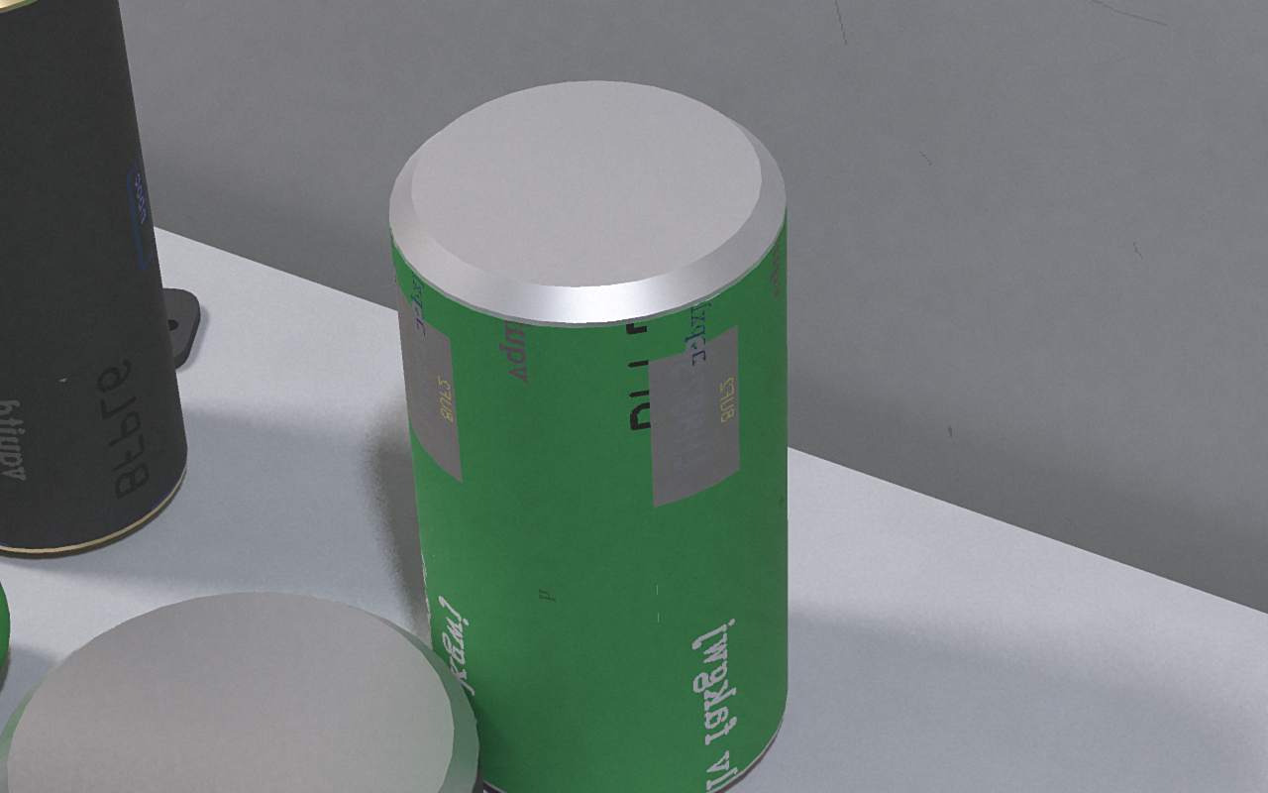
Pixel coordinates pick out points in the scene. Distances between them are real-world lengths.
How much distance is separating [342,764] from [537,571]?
0.048 meters

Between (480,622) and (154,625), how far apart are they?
0.062 m

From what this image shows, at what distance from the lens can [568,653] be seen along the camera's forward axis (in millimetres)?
572

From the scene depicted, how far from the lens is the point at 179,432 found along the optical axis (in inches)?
26.34

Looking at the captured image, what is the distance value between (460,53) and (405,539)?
4.10 inches

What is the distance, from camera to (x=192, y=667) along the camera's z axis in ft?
1.924

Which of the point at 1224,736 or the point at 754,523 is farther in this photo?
the point at 1224,736

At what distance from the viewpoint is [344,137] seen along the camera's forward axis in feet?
2.373

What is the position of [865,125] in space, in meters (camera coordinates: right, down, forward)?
(0.045, -0.053, 0.644)

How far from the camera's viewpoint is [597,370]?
53.1 centimetres

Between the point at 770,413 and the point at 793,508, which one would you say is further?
the point at 793,508

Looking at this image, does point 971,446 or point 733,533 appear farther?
point 971,446

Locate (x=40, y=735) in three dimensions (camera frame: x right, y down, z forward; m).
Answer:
(-0.103, 0.059, 0.575)

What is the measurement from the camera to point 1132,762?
61.0 centimetres

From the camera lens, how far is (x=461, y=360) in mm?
539

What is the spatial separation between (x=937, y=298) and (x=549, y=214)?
0.141m

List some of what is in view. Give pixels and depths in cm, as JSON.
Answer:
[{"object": "can", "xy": [600, 432], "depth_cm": 53.9}]

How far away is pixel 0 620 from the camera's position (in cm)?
61.4
